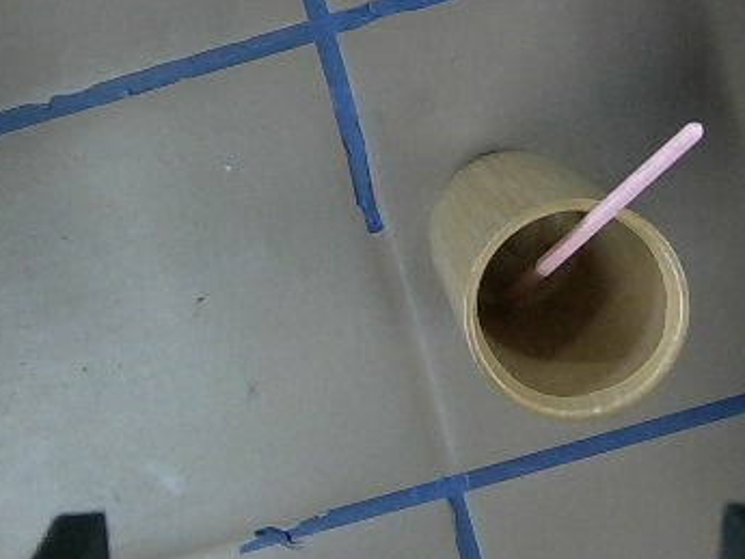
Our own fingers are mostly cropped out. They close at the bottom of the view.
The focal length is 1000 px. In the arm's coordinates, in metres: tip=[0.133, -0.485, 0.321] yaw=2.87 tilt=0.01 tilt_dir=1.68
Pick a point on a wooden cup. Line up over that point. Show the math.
Wooden cup: at (566, 311)
Going straight down, the gripper lands at: (358, 219)
Error right in the image ≈ 0.092 m
Error up in the image ≈ -0.038 m
Image right, in the arm's axes = (cos(yaw), sin(yaw)) = (cos(2.87), sin(2.87)) = (-0.963, 0.268)
Image up, in the arm's axes = (-sin(yaw), cos(yaw)) = (-0.268, -0.963)
Move = error right · image right + error up · image up = 0.092 · (-0.963, 0.268) + (-0.038) · (-0.268, -0.963) = (-0.078, 0.061) m
Target = tip + move = (0.133, -0.485) + (-0.078, 0.061) = (0.055, -0.424) m
Length of the move = √((-0.078)² + 0.061²) = 0.099 m
Lined up already (within 0.02 m)? 0.099 ≥ 0.02, so no
